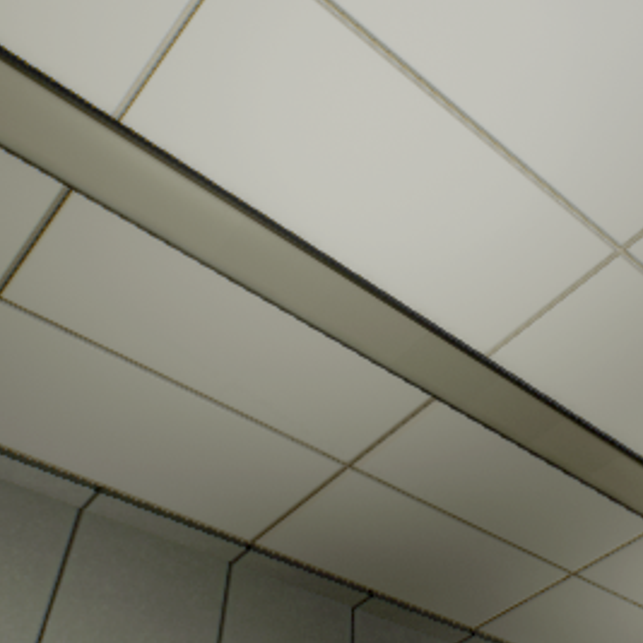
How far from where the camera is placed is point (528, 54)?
55.0 inches

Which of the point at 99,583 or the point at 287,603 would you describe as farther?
the point at 287,603

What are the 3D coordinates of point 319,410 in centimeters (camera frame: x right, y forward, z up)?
(1, 208, -24)

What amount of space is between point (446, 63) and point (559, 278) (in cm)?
59

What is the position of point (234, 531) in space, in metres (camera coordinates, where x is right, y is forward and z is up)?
(-0.25, 2.46, -0.66)

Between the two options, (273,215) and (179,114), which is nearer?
(179,114)

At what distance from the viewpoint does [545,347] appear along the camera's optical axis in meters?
1.89

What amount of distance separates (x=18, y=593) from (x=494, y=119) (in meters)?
1.68

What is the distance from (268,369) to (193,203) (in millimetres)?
533

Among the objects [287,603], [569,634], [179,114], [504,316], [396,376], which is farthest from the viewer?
[569,634]

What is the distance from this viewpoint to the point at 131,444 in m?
2.20

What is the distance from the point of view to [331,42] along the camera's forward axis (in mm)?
1414

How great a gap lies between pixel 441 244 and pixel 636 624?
2022 mm

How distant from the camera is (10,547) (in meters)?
2.18

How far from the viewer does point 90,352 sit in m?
1.97

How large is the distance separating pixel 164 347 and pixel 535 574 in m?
1.54

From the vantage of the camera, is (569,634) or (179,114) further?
(569,634)

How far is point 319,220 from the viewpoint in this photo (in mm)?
1672

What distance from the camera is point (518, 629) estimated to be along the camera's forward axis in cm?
287

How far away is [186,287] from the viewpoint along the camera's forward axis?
5.96 feet

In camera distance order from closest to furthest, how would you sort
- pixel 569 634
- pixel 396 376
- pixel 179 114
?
pixel 179 114 < pixel 396 376 < pixel 569 634

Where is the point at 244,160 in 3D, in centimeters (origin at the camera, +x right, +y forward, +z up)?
(-14, 159, 32)

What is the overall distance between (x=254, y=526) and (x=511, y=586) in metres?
0.96
